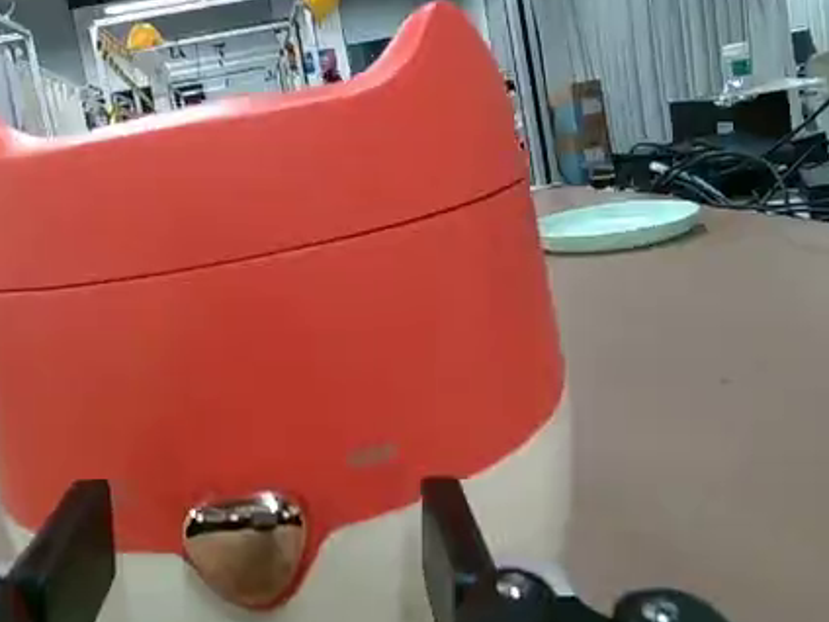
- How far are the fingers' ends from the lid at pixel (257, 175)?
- Distance is 6.7 centimetres.
